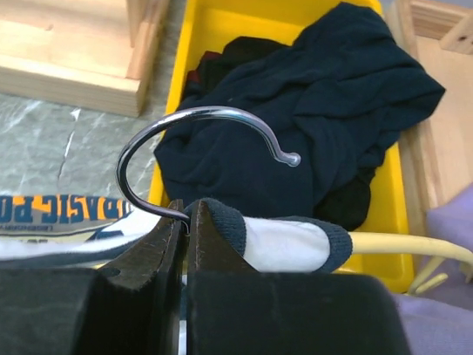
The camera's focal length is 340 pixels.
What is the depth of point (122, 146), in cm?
38.7
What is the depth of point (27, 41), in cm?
41.7
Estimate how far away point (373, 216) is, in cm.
35.7
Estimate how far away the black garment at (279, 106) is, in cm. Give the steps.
Real span ≈ 17.6 cm
Opposite edges: (246, 62), (340, 188)
Apparent span = √((340 - 246)² + (188 - 62)²) = 157 px
Distance = focal length · real span / apparent span = 340 · 17.6 / 157 = 38.1 cm
